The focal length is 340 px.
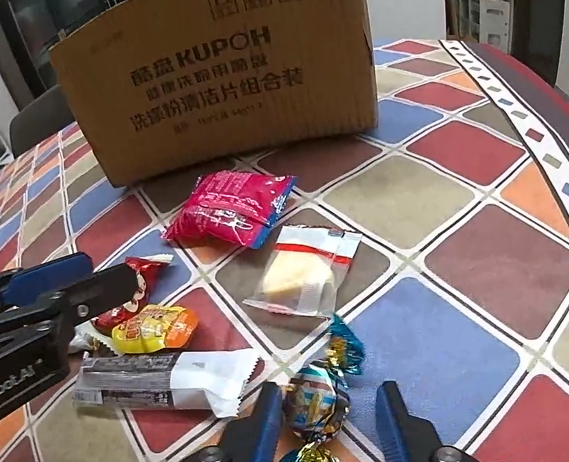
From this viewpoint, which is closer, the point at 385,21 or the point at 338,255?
the point at 338,255

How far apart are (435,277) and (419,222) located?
37mm

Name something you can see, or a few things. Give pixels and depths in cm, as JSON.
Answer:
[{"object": "chequered cloth", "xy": [489, 249], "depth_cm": 14.7}, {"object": "white bar wrapper", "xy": [169, 379], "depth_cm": 12.4}, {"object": "orange-yellow pouch", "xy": [156, 327], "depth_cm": 14.3}, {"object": "blue twisted candy", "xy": [317, 407], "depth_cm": 9.9}]

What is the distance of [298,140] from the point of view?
9.91 inches

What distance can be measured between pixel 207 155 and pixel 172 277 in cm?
11.0

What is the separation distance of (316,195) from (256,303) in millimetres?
81

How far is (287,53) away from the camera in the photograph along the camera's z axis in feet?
0.66

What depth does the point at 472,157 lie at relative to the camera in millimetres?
203

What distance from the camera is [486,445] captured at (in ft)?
0.28

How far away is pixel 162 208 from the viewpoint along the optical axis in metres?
0.24

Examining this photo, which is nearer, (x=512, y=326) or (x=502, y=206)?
(x=512, y=326)

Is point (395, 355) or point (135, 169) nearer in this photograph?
point (395, 355)

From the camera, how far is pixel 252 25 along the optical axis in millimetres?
189

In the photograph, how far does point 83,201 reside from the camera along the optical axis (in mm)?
307

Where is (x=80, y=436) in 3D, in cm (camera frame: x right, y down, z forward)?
(-11.1, 9.7, 12.9)

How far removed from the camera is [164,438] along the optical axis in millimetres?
120

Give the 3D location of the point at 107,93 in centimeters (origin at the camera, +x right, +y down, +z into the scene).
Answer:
(-13.4, -10.9, 21.8)

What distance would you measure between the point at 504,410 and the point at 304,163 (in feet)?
0.63
